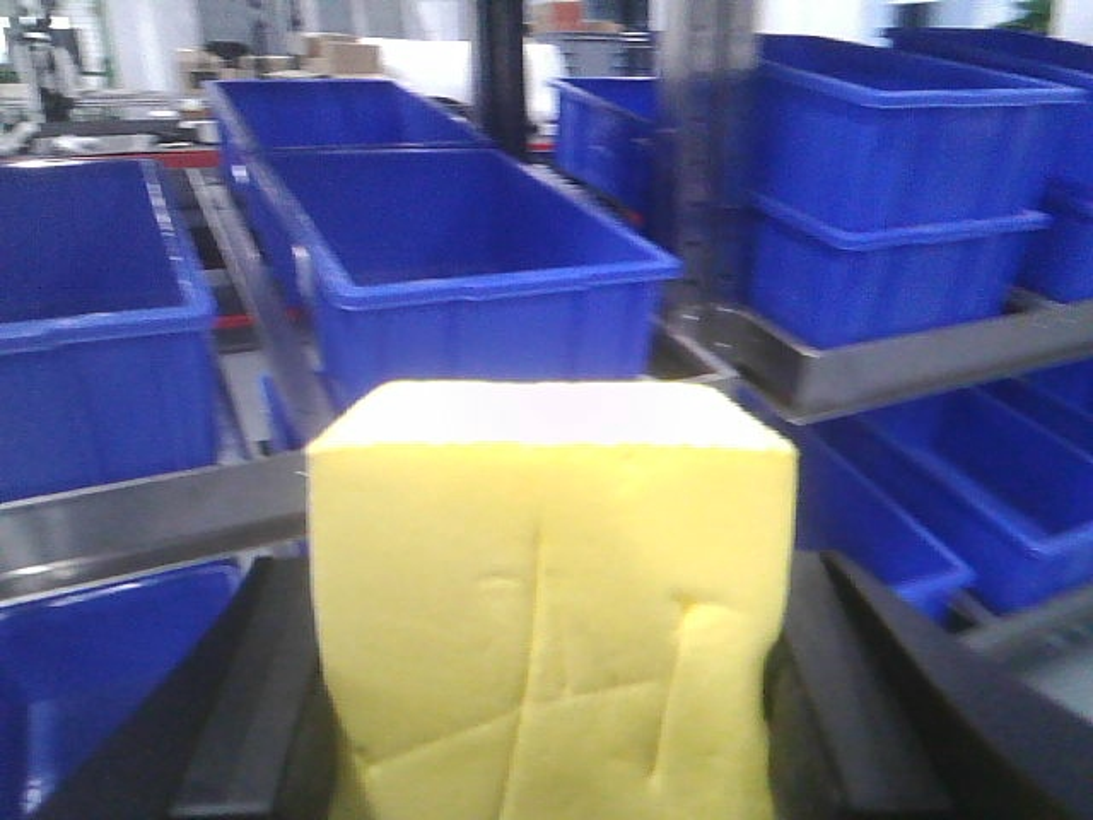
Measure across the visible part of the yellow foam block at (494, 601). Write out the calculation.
True size ≈ 4.8 cm
Endpoints: (316, 601), (783, 601)
Apparent size = 783 − 316 = 467 px
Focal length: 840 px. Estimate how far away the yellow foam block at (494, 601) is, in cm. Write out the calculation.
Depth = focal length × true size ÷ apparent size = 840 × 4.8 ÷ 467 = 8.6 cm
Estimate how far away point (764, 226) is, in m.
1.002
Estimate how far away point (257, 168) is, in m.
1.057
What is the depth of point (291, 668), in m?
0.081
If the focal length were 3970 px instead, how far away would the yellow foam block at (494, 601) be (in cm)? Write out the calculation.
Depth = focal length × true size ÷ apparent size = 3970 × 4.8 ÷ 467 = 40.8 cm
